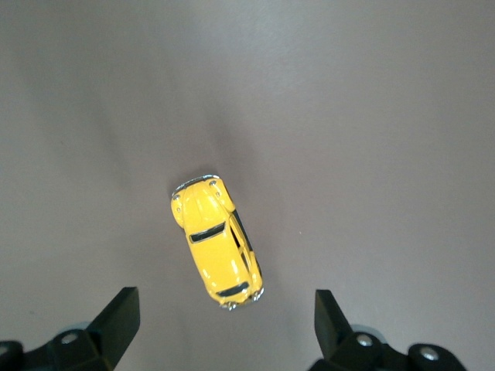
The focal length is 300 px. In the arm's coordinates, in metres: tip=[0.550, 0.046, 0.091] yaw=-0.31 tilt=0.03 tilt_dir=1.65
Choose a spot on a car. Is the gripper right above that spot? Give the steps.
Car: at (217, 241)
Going straight down, the gripper lands at: (234, 260)
Offset right in the image: about -0.012 m
Offset up in the image: about 0.015 m
Image right, in the arm's axes = (cos(yaw), sin(yaw)) = (cos(-0.31), sin(-0.31)) = (0.952, -0.305)
Image up, in the arm's axes = (-sin(yaw), cos(yaw)) = (0.305, 0.952)
Move = offset right * image right + offset up * image up = -0.012 * (0.952, -0.305) + 0.015 * (0.305, 0.952) = (-0.007, 0.018) m
Target = tip + move = (0.550, 0.046) + (-0.007, 0.018) = (0.543, 0.064) m
Length of the move = sqrt((-0.007)^2 + 0.018^2) = 0.019 m
Lined up (within 0.02 m)? 0.019 < 0.02, so yes
